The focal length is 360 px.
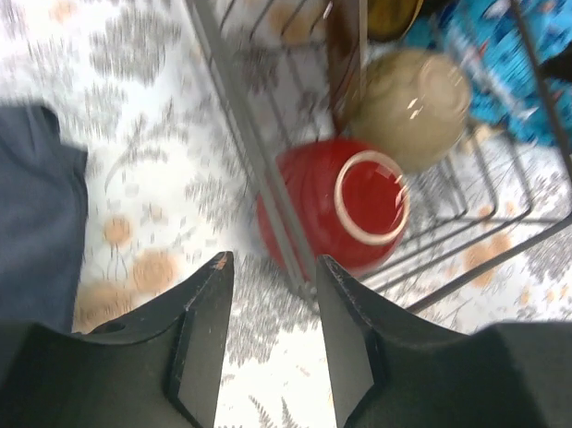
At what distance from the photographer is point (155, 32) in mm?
284

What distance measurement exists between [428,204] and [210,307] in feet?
1.07

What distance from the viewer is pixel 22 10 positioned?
0.812 feet

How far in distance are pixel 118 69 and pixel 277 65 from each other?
13.3 centimetres

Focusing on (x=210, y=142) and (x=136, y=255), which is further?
(x=210, y=142)

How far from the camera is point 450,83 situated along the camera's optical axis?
291 mm

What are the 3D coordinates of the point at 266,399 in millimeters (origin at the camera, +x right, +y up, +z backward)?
(-15, -145, -279)

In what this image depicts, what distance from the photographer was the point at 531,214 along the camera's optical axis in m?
0.44

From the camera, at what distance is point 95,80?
26.1 cm

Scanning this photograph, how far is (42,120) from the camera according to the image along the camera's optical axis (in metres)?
0.22

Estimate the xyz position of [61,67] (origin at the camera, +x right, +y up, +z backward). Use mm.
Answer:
(-160, 104, -252)

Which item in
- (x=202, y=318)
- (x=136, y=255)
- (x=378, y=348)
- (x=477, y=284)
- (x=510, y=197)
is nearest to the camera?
(x=378, y=348)

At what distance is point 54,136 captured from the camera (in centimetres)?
23.1

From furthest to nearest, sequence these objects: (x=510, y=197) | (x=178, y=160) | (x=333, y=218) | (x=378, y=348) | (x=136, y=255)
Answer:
(x=510, y=197) > (x=178, y=160) > (x=136, y=255) > (x=333, y=218) > (x=378, y=348)

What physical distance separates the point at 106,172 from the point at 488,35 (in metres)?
0.39

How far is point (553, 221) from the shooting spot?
45.5 cm

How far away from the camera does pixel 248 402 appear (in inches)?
10.76

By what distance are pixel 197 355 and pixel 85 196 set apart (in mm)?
199

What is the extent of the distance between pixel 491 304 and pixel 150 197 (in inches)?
14.30

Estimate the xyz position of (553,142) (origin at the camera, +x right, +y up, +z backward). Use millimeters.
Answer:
(340, 91, -464)

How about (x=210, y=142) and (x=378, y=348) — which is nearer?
(x=378, y=348)

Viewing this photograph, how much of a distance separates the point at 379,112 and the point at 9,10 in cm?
27.5
